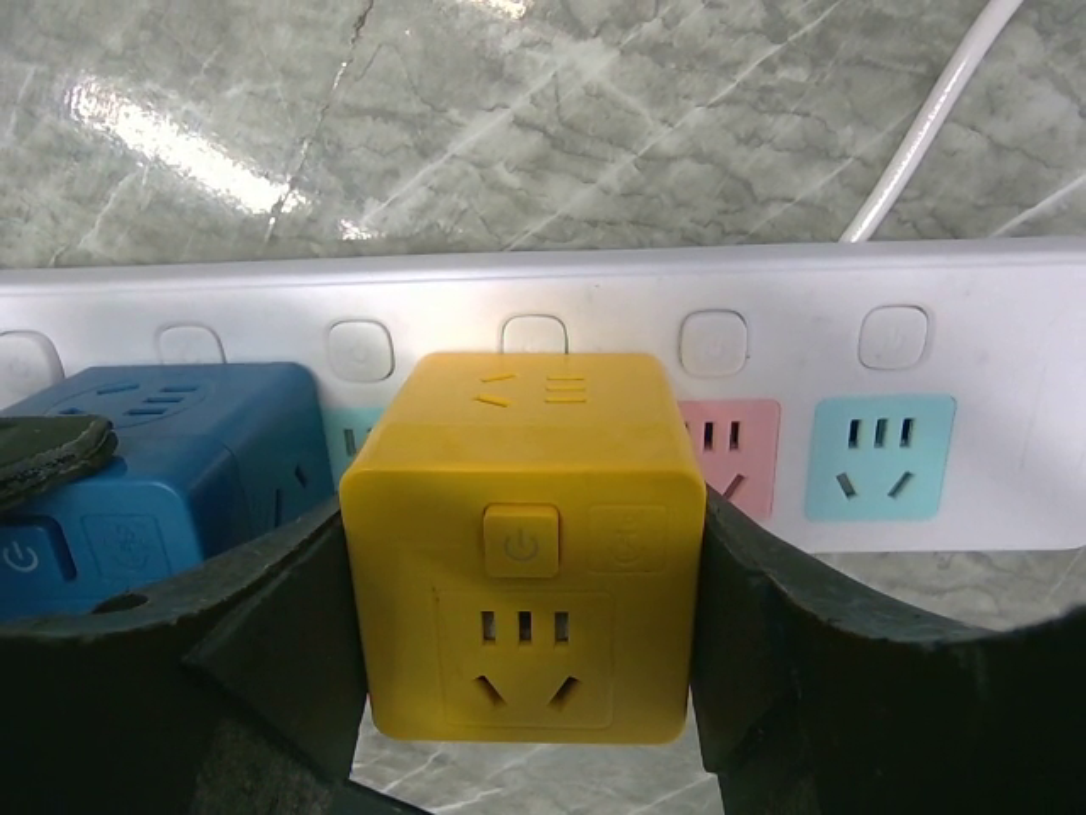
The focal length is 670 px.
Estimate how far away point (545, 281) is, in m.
0.151
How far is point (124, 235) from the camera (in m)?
0.182
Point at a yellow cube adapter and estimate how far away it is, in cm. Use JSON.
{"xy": [521, 496], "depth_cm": 10.7}
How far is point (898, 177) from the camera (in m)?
0.175
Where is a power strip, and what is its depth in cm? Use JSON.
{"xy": [971, 326], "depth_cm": 15.5}
